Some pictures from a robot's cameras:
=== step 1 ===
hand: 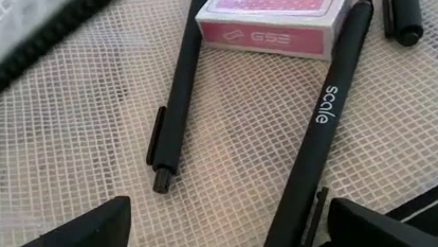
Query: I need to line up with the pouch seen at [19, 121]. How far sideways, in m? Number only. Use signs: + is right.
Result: -0.102
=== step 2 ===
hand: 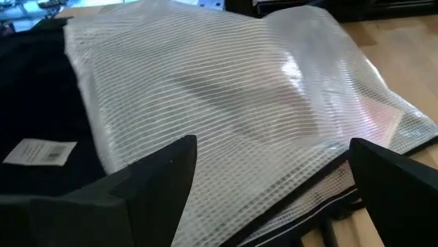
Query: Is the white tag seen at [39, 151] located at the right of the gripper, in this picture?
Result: no
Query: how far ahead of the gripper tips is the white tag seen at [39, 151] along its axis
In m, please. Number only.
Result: 0.158
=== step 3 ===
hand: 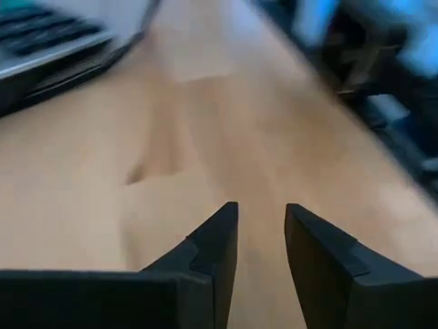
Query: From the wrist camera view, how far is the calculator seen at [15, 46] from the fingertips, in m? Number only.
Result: 0.181
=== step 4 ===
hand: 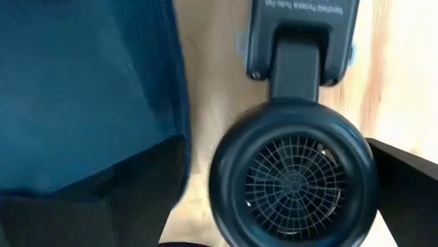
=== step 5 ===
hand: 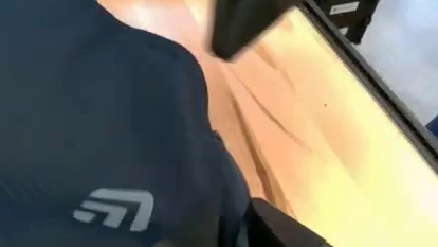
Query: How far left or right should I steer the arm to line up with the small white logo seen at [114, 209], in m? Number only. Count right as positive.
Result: -0.051
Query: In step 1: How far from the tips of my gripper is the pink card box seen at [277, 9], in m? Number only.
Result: 0.086
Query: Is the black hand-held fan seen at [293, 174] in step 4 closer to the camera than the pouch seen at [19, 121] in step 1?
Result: yes
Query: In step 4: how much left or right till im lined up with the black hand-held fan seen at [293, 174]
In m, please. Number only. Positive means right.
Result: 0.003
